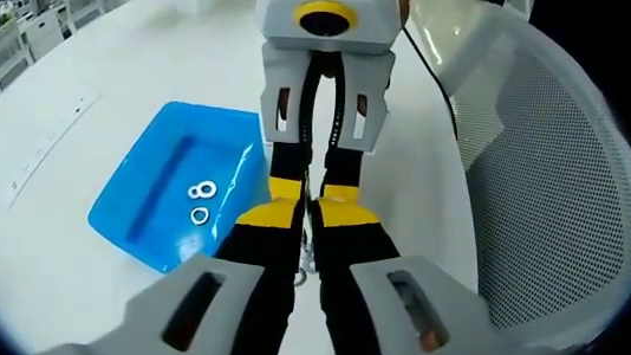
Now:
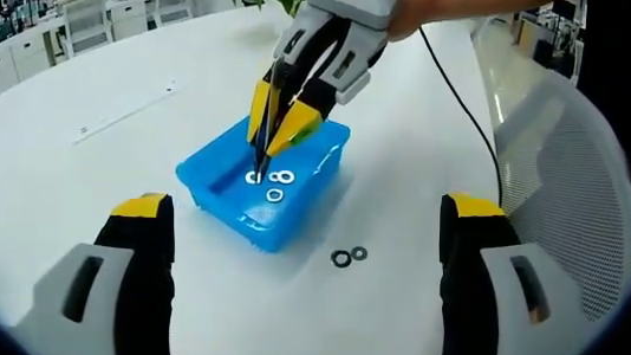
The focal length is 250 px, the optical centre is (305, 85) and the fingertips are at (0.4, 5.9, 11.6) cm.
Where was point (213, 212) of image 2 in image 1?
[140, 257]
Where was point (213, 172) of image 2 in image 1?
[130, 205]
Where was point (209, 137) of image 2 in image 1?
[116, 164]
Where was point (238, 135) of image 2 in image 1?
[147, 147]
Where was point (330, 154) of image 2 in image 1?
[244, 158]
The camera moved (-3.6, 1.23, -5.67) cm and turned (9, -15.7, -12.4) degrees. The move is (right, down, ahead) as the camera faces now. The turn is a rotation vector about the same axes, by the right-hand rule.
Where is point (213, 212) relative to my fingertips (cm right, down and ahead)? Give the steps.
In image 1: (140, 257)
Lens distortion: too large to triangulate
Depth: about 20.7 cm
Right of the camera: about -8.9 cm
Down from the camera: about 12.2 cm
Offset = (right, down, depth) - fingertips = (-8.9, 12.2, 20.7) - (0.4, 5.9, 11.6) = (-9.3, 6.3, 9.1) cm
Between the fingers? no
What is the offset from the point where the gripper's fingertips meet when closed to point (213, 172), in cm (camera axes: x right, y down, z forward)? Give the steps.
In image 1: (130, 205)
Lens distortion: too large to triangulate
Depth: about 25.9 cm
Right of the camera: about -10.5 cm
Down from the camera: about 9.8 cm
Offset = (right, down, depth) - fingertips = (-10.5, 9.8, 25.9) - (0.4, 5.9, 11.6) = (-10.9, 3.9, 14.3) cm
Between the fingers? no
